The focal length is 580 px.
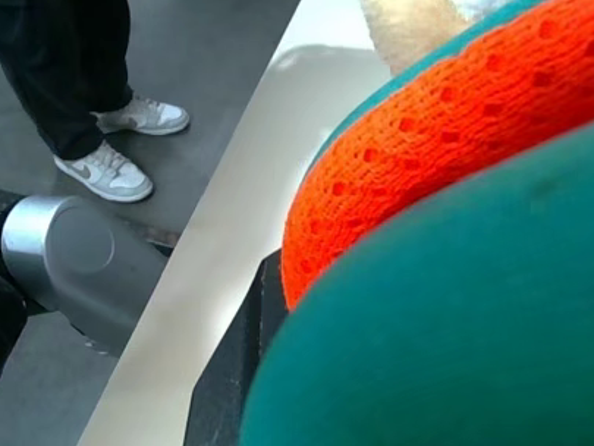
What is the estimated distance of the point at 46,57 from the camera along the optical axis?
0.977m

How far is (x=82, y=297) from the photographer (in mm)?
396

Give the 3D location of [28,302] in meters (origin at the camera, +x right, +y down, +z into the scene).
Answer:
(-0.176, 0.052, 0.377)

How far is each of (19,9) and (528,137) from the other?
3.334 ft

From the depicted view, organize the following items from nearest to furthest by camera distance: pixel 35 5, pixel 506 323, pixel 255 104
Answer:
pixel 506 323 < pixel 255 104 < pixel 35 5

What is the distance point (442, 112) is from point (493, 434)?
0.099 ft

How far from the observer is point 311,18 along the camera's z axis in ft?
1.427

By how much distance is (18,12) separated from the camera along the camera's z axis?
90.1cm

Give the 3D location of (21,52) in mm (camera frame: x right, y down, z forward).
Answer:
(-466, -289, 957)

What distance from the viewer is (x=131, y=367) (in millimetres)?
265

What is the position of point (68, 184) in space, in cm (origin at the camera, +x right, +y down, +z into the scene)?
(-49.9, -8.5, 125.0)

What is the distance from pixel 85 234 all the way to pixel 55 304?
0.051 m

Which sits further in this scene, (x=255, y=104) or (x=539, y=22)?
(x=255, y=104)

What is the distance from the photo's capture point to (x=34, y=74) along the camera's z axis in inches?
39.26

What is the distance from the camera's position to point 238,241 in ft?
1.020

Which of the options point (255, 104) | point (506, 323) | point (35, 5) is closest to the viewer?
point (506, 323)

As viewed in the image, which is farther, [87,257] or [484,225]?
[87,257]

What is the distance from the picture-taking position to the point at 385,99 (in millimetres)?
60

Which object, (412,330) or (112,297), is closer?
(412,330)

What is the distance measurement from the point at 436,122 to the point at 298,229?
1.9cm

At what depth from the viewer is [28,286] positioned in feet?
1.207

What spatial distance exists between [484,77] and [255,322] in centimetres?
4.2
